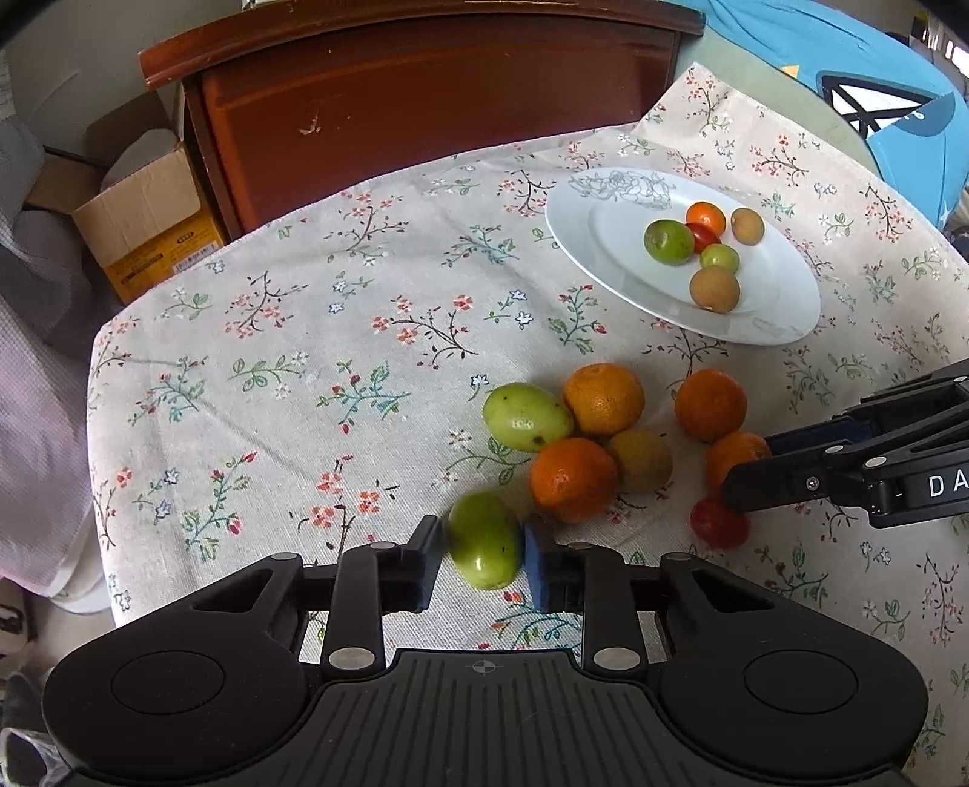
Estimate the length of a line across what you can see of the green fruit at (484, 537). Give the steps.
True size ≈ 3.4 cm
Edge pixels: (481, 492), (488, 590)
Size in pixels = √((488 − 481)² + (590 − 492)²) = 98 px
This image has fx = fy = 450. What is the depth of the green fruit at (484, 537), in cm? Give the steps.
Depth = focal length × true size / size in pixels = 450 × 3.4 / 98 = 15.6 cm
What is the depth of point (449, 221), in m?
0.284
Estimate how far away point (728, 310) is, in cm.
22.8
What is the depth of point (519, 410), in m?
0.174
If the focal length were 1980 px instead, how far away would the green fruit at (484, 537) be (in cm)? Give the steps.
Depth = focal length × true size / size in pixels = 1980 × 3.4 / 98 = 68.7 cm
